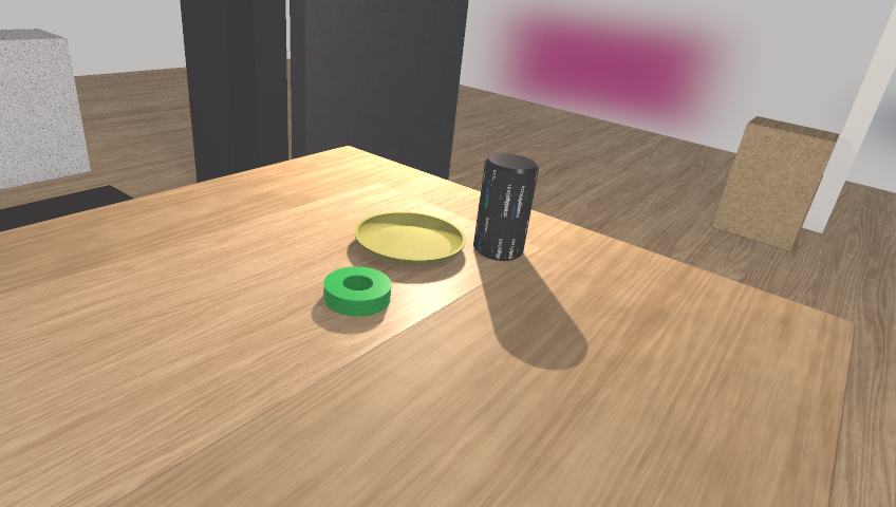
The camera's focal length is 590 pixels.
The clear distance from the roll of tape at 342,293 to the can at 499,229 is 15.2 cm.
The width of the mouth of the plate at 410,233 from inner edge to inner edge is 13.3 cm.
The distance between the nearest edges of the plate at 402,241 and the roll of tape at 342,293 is 3.7 cm.
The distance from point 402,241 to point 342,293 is 17.0 cm.
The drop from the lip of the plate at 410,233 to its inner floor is 1.3 cm.
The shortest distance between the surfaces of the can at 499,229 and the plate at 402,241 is 1.2 cm.
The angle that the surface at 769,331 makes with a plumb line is 90°.
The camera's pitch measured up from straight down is 63°.
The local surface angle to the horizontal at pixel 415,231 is 1°.
